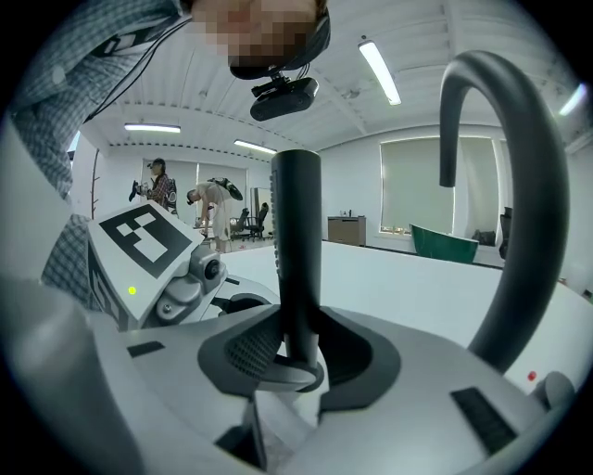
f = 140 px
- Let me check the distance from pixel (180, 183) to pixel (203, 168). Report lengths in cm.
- about 92.9 centimeters
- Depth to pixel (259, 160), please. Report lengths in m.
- about 4.984 meters
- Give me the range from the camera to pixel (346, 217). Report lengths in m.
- about 3.116 meters
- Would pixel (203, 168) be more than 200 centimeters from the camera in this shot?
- yes
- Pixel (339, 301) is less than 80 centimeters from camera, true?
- yes
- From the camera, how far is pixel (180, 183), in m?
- about 3.532 meters
